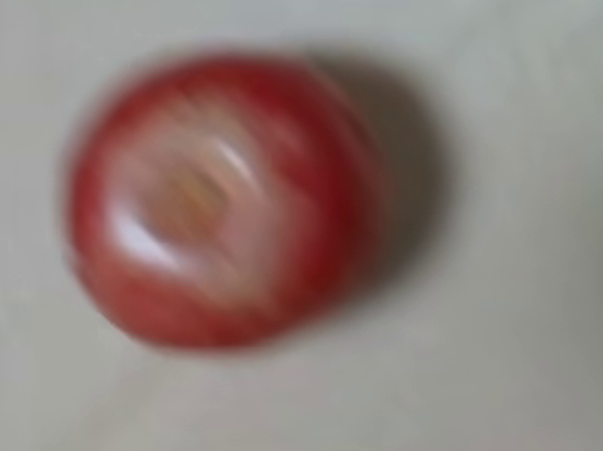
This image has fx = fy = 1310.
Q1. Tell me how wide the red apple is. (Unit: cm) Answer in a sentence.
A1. To grasp the red apple, the gripper must open about 7.1 cm.

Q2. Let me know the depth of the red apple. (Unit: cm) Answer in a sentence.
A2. The depth of the red apple is 28.6 cm.

